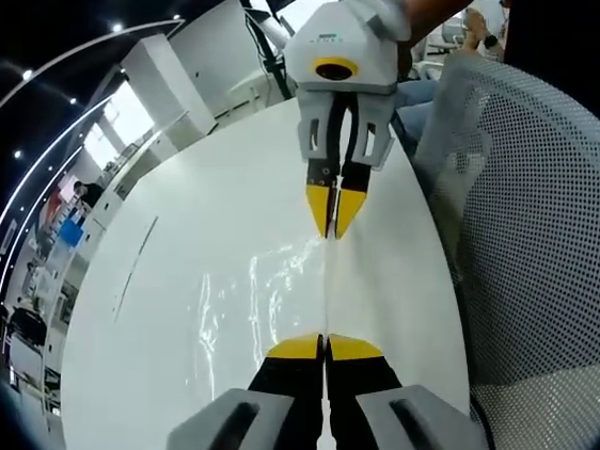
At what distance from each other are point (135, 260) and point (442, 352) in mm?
608

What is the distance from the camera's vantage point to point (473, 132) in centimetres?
16.1

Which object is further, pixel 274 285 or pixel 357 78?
pixel 274 285

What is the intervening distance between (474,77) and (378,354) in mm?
248

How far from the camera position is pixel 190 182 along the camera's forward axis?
56.9 centimetres

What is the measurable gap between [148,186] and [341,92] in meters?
0.953

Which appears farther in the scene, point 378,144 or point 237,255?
point 237,255

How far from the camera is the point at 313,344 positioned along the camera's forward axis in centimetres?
9.3

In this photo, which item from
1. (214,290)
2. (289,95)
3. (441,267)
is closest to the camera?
(441,267)

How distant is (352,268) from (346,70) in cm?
17.9

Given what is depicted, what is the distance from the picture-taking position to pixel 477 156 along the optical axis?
0.160 meters

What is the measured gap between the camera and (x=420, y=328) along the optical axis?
6.21 inches

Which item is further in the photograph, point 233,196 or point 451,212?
point 233,196

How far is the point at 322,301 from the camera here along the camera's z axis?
213 millimetres

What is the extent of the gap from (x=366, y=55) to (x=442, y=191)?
0.191 meters

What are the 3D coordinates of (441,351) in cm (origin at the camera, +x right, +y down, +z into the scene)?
(11.3, 10.4, 13.7)

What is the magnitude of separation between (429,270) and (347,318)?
3.57 inches

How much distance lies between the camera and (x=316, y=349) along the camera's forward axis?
0.089 m

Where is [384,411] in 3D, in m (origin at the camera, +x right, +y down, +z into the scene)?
(0.023, 0.053, 0.044)

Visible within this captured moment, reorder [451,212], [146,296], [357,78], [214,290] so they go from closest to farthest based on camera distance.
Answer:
[357,78], [451,212], [214,290], [146,296]

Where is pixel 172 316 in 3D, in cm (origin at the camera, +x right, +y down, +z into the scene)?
(-19.5, 13.4, 28.1)

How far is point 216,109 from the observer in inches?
163.86

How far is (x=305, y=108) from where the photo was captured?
0.174 meters
